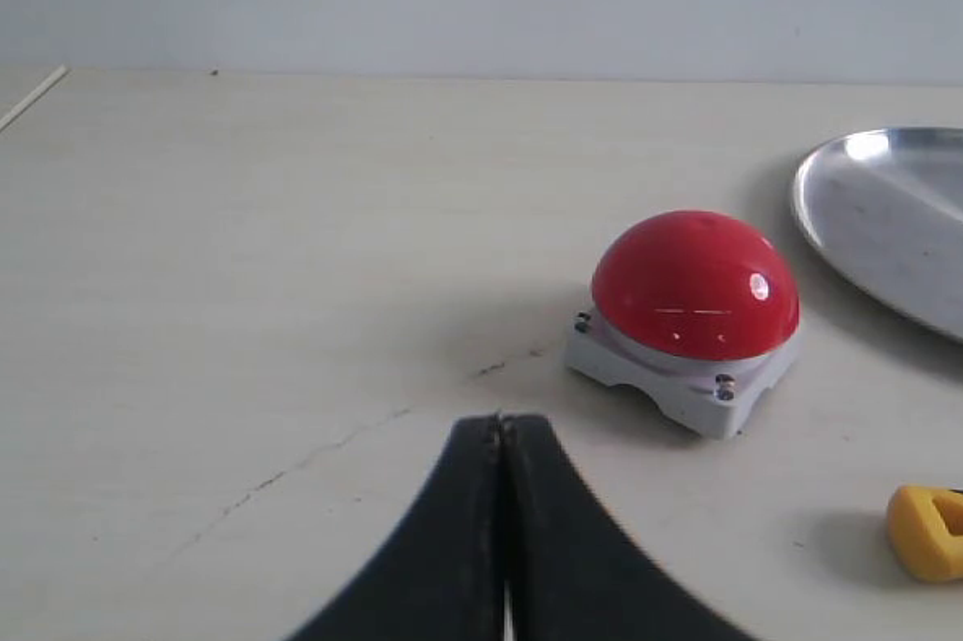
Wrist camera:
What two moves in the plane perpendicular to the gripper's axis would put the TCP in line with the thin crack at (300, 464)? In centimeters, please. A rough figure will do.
Left by 8 centimeters; down by 13 centimeters
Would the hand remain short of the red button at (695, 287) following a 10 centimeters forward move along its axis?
Yes
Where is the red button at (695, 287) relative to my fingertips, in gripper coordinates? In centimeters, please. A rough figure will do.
Right by 8 centimeters; down by 5 centimeters; forward by 19 centimeters
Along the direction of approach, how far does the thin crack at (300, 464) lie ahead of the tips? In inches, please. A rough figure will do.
7 inches
